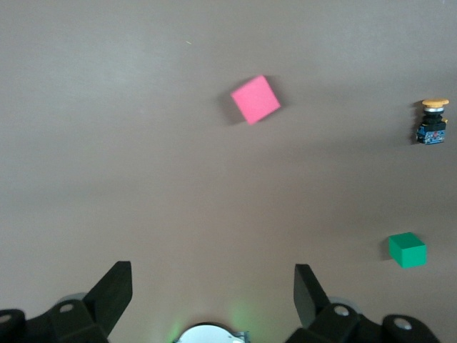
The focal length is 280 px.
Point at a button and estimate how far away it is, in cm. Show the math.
Location: (431, 121)
Edges: (429, 143), (436, 99)
Size in the image = √((436 - 429)² + (143 - 99)²) = 45 px
Real size ≈ 8.0 cm
Depth = focal length · real size / size in the image = 280 · 8.0 / 45 = 49.8 cm
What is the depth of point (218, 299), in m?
0.66
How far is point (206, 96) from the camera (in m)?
0.51
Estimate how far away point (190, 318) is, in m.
0.68
